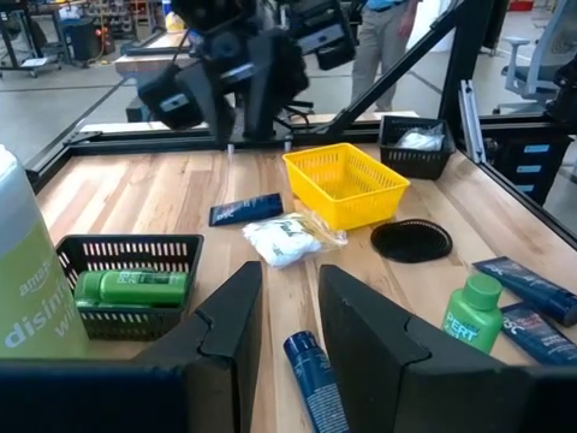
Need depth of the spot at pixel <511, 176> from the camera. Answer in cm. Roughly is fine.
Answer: 90 centimeters
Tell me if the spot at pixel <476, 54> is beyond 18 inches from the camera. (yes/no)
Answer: yes
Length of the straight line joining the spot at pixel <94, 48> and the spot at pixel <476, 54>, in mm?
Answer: 4942 millimeters
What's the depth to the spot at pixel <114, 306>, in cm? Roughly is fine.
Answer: 35 centimeters
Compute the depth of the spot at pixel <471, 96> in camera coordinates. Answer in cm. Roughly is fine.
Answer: 78 centimeters
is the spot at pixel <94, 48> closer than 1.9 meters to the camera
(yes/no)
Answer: no
